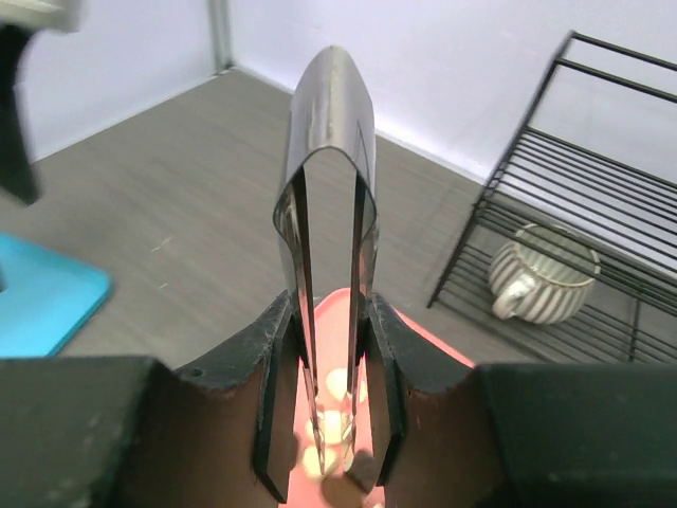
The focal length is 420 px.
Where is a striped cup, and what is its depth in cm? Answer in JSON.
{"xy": [540, 290], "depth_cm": 39.8}
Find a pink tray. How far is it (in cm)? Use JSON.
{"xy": [309, 492], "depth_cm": 33.1}
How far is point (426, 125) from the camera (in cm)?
65.9
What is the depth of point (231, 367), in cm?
7.7
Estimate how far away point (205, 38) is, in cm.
76.7
